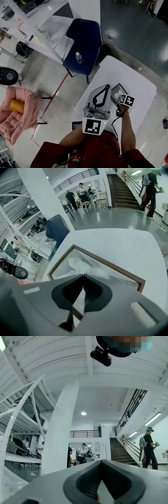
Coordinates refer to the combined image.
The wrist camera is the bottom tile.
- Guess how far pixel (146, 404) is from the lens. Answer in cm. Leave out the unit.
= 201.3
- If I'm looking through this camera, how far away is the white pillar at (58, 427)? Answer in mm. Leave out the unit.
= 854
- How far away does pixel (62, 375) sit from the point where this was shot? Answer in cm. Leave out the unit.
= 176.3
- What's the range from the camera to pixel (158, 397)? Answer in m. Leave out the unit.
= 1.542
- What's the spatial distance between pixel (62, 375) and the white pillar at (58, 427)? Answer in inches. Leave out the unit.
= 64.8
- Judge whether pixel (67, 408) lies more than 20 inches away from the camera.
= Yes
